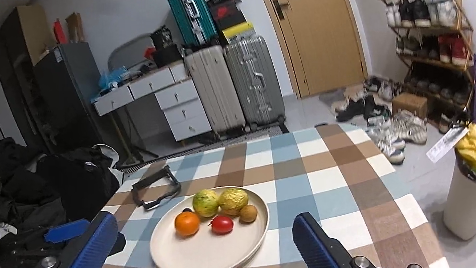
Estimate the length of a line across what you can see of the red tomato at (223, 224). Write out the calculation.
Actual size: about 4.1 cm
Edges: (210, 224), (233, 224)
Apparent size = 233 - 210 = 23 px
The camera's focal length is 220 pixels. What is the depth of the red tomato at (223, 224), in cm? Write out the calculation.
Depth = focal length * actual size / apparent size = 220 * 4.1 / 23 = 39.2 cm
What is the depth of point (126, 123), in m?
2.993
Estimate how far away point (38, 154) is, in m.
0.915
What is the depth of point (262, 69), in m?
1.856
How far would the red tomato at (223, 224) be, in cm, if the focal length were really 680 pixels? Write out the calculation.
Depth = focal length * actual size / apparent size = 680 * 4.1 / 23 = 121.2 cm
